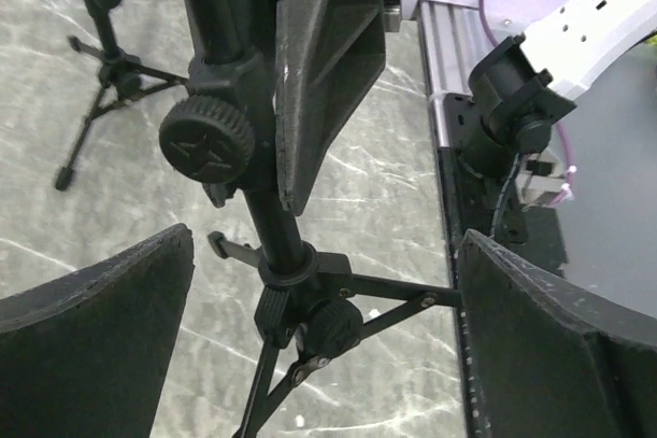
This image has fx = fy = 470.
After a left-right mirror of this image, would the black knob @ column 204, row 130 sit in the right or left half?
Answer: right
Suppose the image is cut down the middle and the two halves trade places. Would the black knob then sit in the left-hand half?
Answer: no
